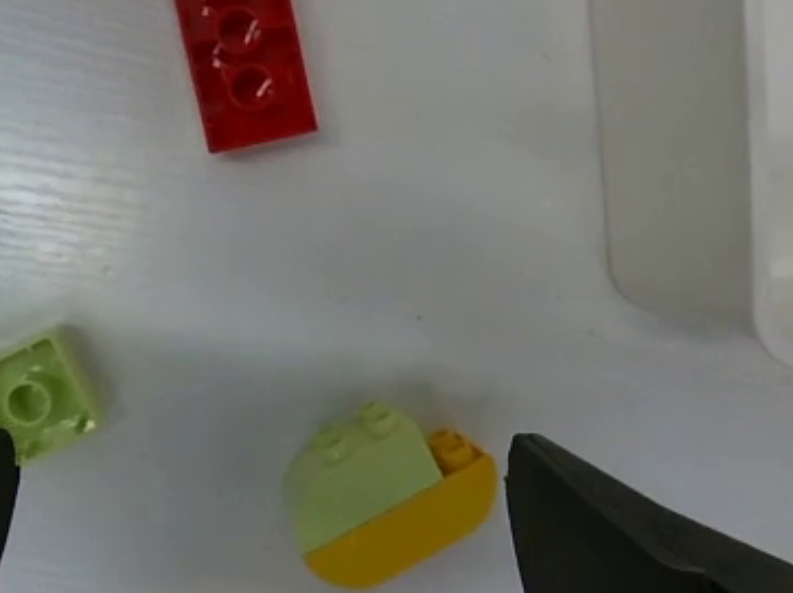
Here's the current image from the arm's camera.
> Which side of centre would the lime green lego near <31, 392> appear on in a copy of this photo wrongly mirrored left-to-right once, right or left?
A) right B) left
A
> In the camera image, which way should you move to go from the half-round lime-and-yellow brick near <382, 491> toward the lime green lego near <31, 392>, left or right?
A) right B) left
B
